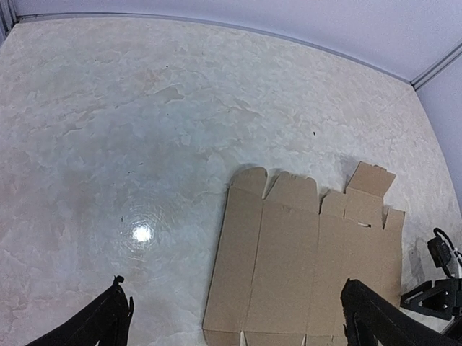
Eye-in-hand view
> How far would the fingers have to move in a straight line to touch the cardboard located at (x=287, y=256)? (in m) Format: JSON
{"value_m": 0.241}
